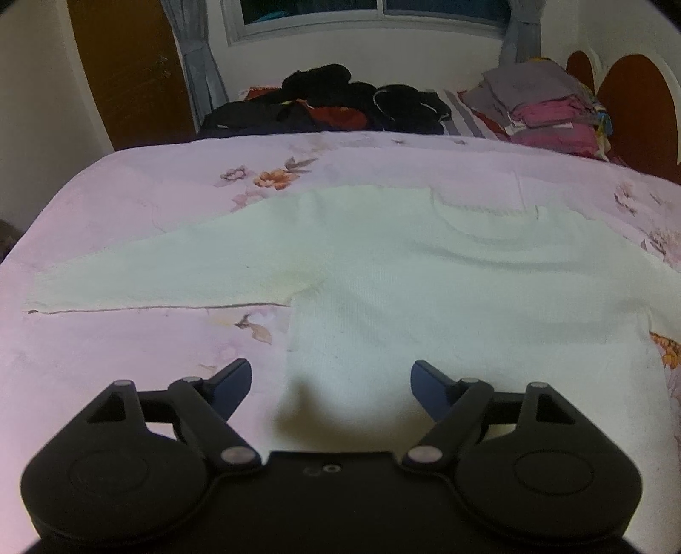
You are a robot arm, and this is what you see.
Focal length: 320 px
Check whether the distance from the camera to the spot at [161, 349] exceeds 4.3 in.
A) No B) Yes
B) Yes
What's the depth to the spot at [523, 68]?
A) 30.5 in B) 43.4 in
B) 43.4 in
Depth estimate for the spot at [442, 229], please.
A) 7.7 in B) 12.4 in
B) 12.4 in
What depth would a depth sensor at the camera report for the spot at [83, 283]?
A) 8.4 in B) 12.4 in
B) 12.4 in
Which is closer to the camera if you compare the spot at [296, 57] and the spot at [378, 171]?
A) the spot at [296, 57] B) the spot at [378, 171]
B) the spot at [378, 171]
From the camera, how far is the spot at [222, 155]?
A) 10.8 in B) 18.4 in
B) 18.4 in
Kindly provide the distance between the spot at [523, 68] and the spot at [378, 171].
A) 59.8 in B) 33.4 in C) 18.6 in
A) 59.8 in
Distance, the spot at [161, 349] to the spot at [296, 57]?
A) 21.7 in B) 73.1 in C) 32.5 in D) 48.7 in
B) 73.1 in
